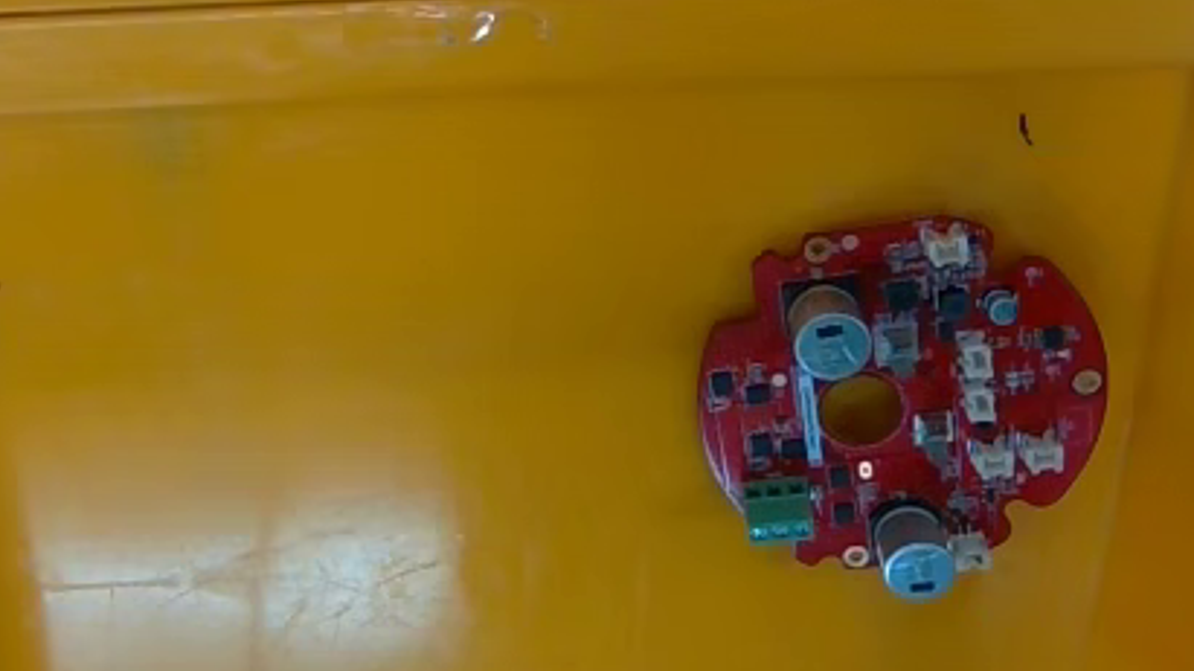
Suppose I mirror this picture across its horizontal axis. Would the silver capacitor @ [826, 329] then appear on the right or left?
=> Right.
If I pad the canvas so the silver capacitor ends up centred, which side needs no padding, right or left?
=> Left.
